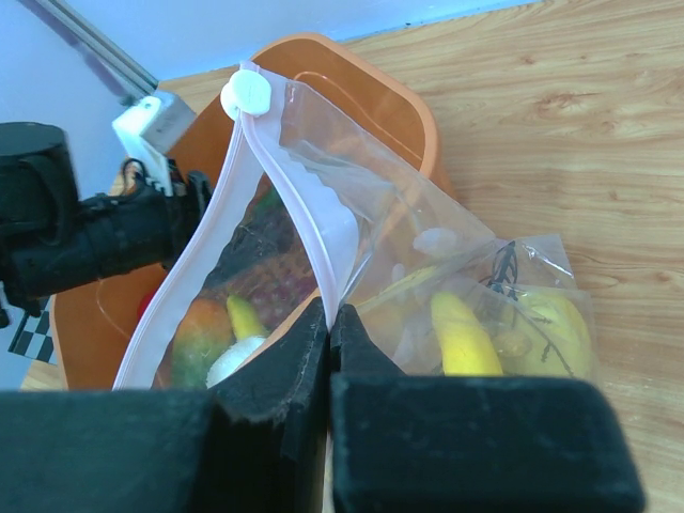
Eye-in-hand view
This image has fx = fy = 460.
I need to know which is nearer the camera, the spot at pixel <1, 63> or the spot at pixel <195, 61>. spot at pixel <1, 63>
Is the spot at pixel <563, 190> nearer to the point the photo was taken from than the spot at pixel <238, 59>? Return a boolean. true
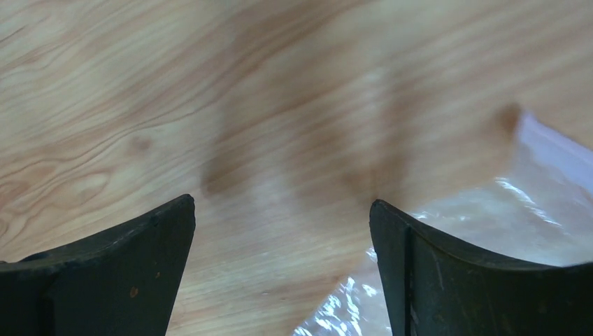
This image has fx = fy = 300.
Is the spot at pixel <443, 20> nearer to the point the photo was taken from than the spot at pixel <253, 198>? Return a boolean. true
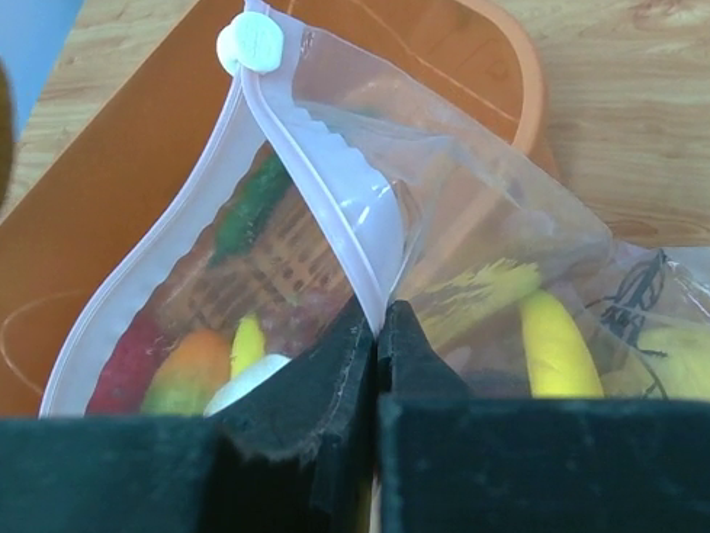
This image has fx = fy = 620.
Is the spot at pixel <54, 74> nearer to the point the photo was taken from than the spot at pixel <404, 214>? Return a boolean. false
